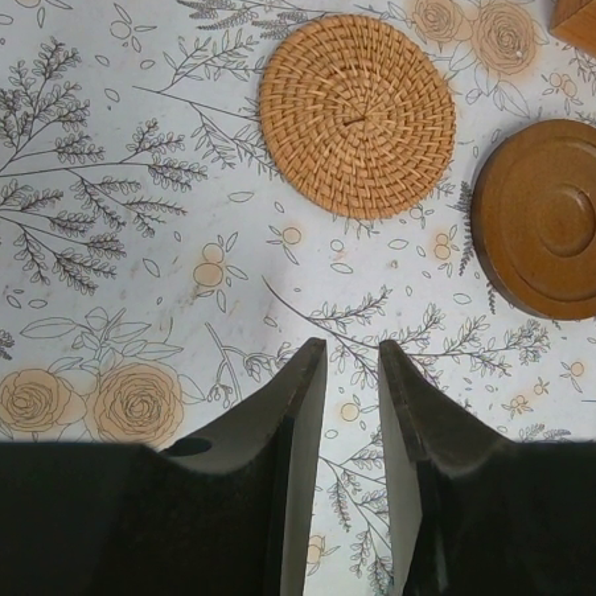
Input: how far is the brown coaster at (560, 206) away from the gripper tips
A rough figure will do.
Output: Approx. 18 cm.
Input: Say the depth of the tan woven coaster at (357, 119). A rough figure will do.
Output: Approx. 25 cm.
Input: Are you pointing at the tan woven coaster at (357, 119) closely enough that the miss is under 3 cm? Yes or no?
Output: Yes.
